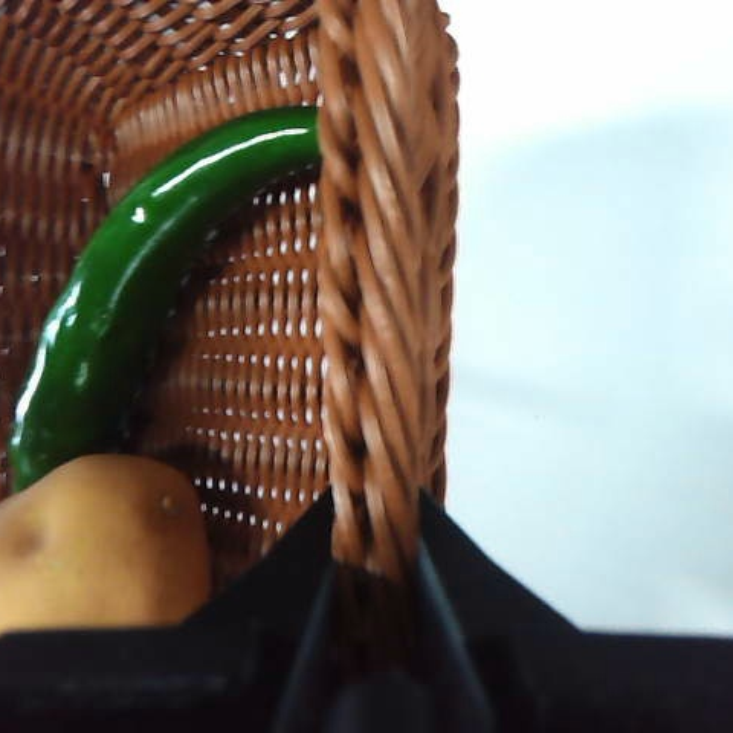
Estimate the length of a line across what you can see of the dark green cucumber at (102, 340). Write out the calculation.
Actual span ≈ 12.0 cm
Edge pixels: (12, 469), (265, 110)
Span in pixels = √((265 - 12)² + (469 - 110)²) = 439 px
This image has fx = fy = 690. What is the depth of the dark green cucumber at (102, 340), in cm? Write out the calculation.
Distance = focal length · actual span / span in pixels = 690 · 12.0 / 439 = 18.9 cm
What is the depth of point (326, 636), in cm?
9.4
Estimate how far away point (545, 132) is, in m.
0.343
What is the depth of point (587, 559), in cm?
27.7
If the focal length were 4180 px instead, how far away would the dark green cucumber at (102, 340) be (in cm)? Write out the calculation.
Distance = focal length · actual span / span in pixels = 4180 · 12.0 / 439 = 114.3 cm
